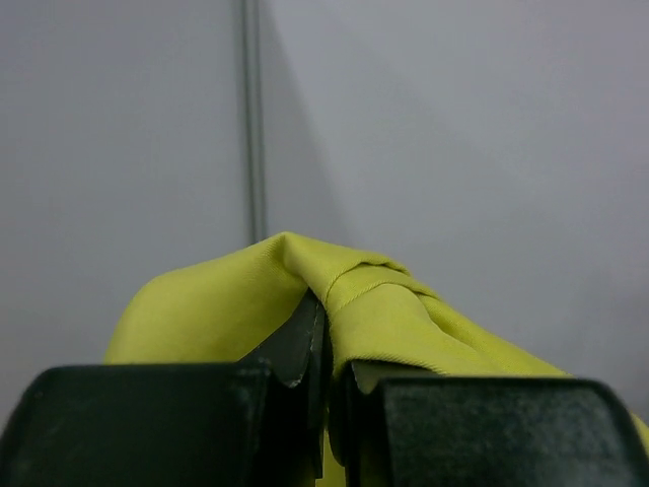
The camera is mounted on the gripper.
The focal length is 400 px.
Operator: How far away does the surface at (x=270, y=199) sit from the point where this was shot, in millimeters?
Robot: 642 mm
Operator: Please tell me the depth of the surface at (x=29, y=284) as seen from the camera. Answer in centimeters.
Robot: 43.4 cm
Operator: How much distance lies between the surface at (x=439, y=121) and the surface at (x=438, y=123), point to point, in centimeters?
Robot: 0.3 cm
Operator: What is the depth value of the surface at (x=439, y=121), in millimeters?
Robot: 563 mm
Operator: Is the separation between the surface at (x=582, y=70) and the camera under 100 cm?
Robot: yes
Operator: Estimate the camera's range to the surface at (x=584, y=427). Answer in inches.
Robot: 1.2 in
